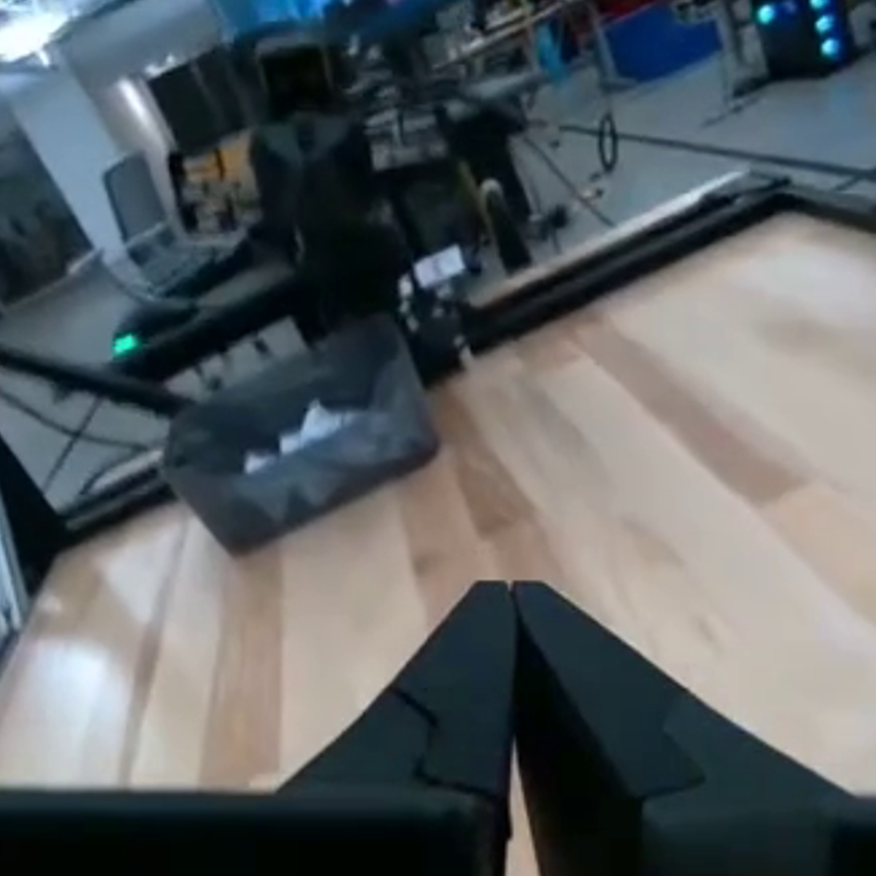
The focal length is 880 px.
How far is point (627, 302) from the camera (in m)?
0.741
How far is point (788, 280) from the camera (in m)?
0.646
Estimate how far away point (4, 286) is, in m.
5.112
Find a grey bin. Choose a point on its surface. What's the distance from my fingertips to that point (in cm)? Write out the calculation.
Where the fingertips would meet: at (514, 615), depth ≈ 10.9 cm
Grey bin: at (347, 377), depth ≈ 72.9 cm
Ahead = object depth - fingertip depth = 72.9 - 10.9 = 62.0 cm
Right of the fingertips ≈ -7.8 cm
Down from the fingertips ≈ -9.2 cm
Total distance = √(ahead² + right² + down²) = √(62.0² + (-7.8)² + (-9.2)²) = 63.2 cm
